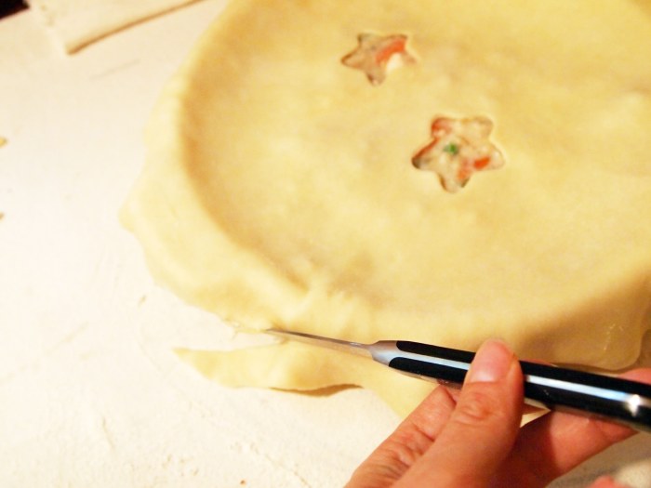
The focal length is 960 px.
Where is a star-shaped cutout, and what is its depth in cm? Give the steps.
Position in the image: (458, 151)
Opposite edges: (416, 166), (489, 140)
Span in pixels = sqrt((489 - 416)**2 + (166 - 140)**2) = 77 px
Actual span ~ 2.8 cm
Depth = focal length * actual span / span in pixels = 960 * 2.8 / 77 = 34.9 cm
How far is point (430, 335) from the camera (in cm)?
29.7
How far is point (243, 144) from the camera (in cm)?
34.9
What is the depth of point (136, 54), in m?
0.438
